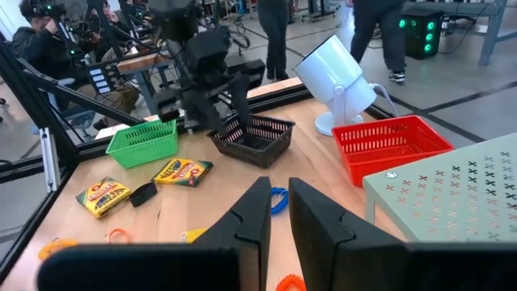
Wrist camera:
How far forward, along the gripper's axis, is the black basket near (259, 153) from the tips of the jaws? A rough figure will do.
0.34 m
